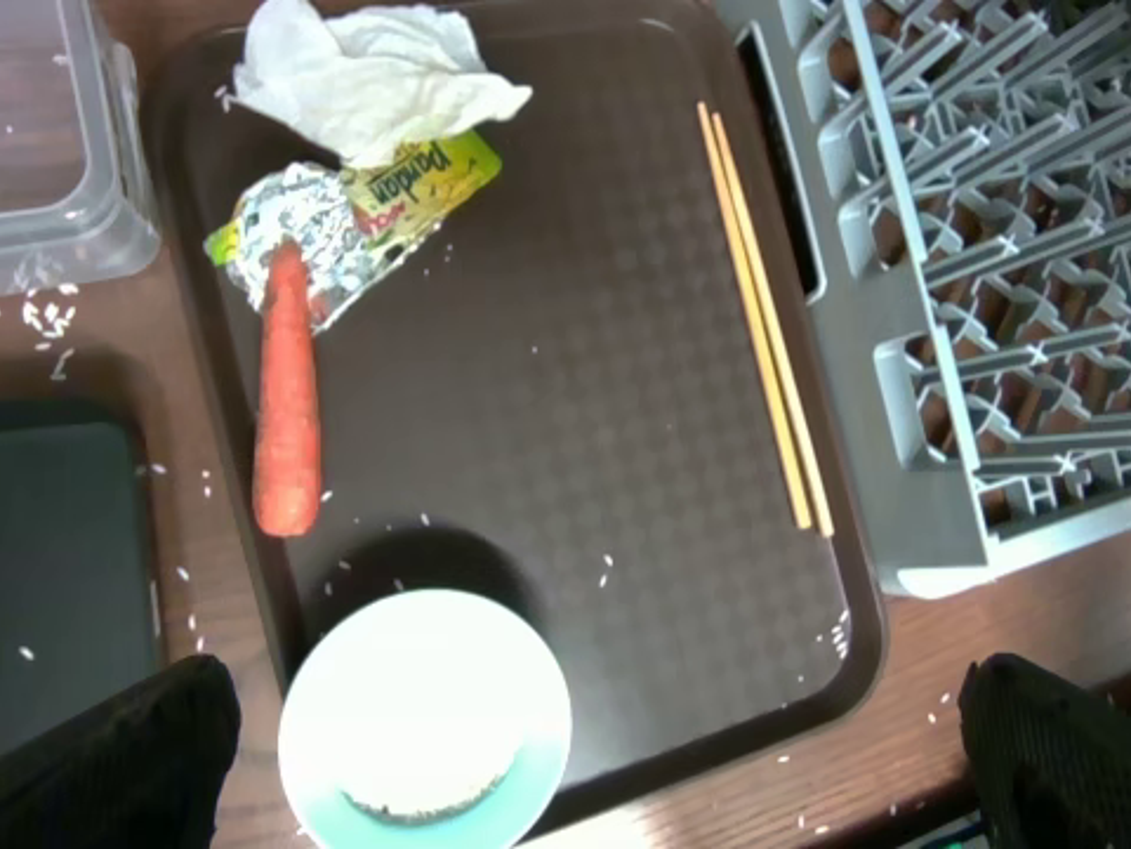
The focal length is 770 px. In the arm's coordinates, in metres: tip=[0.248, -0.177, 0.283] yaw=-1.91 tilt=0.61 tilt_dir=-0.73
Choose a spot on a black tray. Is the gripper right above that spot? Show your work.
Black tray: at (36, 543)
Where the gripper would land: (447, 554)
Gap right in the picture ≈ -0.175 m
Gap up in the picture ≈ 0.004 m
Picture right, in the arm's axes = (cos(yaw), sin(yaw)) = (cos(-1.91), sin(-1.91)) = (-0.333, -0.943)
Picture up, in the arm's axes = (-sin(yaw), cos(yaw)) = (0.943, -0.333)
Move = gap right × picture right + gap up × picture up = -0.175 × (-0.333, -0.943) + 0.004 × (0.943, -0.333) = (0.062, 0.164) m
Goal = tip + move = (0.248, -0.177) + (0.062, 0.164) = (0.310, -0.013) m
Length of the move = √(0.062² + 0.164²) = 0.175 m
Lined up (within 0.02 m)? 0.175 ≥ 0.02, so no
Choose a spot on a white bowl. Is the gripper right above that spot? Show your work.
White bowl: at (422, 718)
Where the gripper would land: (447, 554)
Gap right in the picture ≈ -0.009 m
Gap up in the picture ≈ -0.074 m
Picture right, in the arm's axes = (cos(yaw), sin(yaw)) = (cos(-1.91), sin(-1.91)) = (-0.333, -0.943)
Picture up, in the arm's axes = (-sin(yaw), cos(yaw)) = (0.943, -0.333)
Move = gap right × picture right + gap up × picture up = -0.009 × (-0.333, -0.943) + (-0.074) × (0.943, -0.333) = (-0.067, 0.033) m
Goal = tip + move = (0.248, -0.177) + (-0.067, 0.033) = (0.181, -0.144) m
Length of the move = √((-0.067)² + 0.033²) = 0.075 m
Lined up (within 0.02 m)? 0.075 ≥ 0.02, so no
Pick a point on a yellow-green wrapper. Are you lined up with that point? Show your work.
Yellow-green wrapper: at (352, 215)
Where the gripper would land: (447, 554)
Gap right in the picture ≈ -0.050 m
Gap up in the picture ≈ 0.157 m
Picture right, in the arm's axes = (cos(yaw), sin(yaw)) = (cos(-1.91), sin(-1.91)) = (-0.333, -0.943)
Picture up, in the arm's axes = (-sin(yaw), cos(yaw)) = (0.943, -0.333)
Move = gap right × picture right + gap up × picture up = -0.050 × (-0.333, -0.943) + 0.157 × (0.943, -0.333) = (0.165, -0.005) m
Goal = tip + move = (0.248, -0.177) + (0.165, -0.005) = (0.413, -0.182) m
Length of the move = √(0.165² + (-0.005)²) = 0.165 m
Lined up (within 0.02 m)? 0.165 ≥ 0.02, so no
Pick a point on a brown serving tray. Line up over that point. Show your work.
Brown serving tray: at (554, 402)
Where the gripper would land: (447, 554)
Gap right in the picture ≈ 0.051 m
Gap up in the picture ≈ 0.076 m
Picture right, in the arm's axes = (cos(yaw), sin(yaw)) = (cos(-1.91), sin(-1.91)) = (-0.333, -0.943)
Picture up, in the arm's axes = (-sin(yaw), cos(yaw)) = (0.943, -0.333)
Move = gap right × picture right + gap up × picture up = 0.051 × (-0.333, -0.943) + 0.076 × (0.943, -0.333) = (0.055, -0.073) m
Goal = tip + move = (0.248, -0.177) + (0.055, -0.073) = (0.303, -0.250) m
Length of the move = √(0.055² + (-0.073)²) = 0.091 m
Lined up before moving (within 0.02 m)? 0.091 ≥ 0.02, so no
